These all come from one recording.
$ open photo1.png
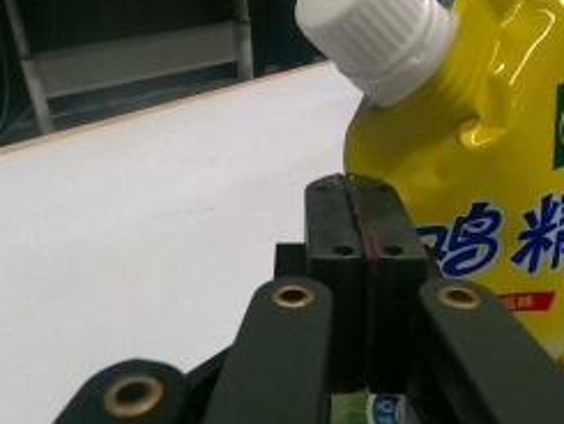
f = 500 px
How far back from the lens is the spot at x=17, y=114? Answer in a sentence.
It's about 63 in away.

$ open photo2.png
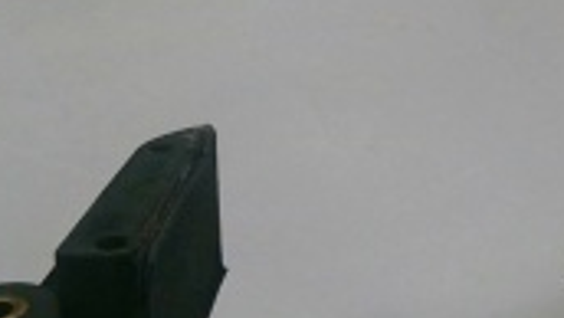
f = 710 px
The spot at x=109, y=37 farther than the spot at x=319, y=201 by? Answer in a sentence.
I'd say 3 in.

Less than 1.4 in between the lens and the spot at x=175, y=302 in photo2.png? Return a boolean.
False

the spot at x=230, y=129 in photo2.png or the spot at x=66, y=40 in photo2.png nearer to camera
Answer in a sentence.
It looks like the spot at x=230, y=129 in photo2.png is nearer.

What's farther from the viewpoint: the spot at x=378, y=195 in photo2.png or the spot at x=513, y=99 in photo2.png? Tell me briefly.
Probably the spot at x=513, y=99 in photo2.png.

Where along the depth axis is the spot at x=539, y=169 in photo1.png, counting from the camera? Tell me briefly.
4 in.

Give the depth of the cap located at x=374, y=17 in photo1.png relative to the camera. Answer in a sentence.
Its depth is about 4 in.

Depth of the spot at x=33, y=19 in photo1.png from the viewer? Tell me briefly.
57 in from the camera.

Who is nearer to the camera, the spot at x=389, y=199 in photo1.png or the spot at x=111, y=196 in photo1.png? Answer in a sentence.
That's the spot at x=389, y=199 in photo1.png.

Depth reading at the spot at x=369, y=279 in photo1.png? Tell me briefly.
Around 3 in.

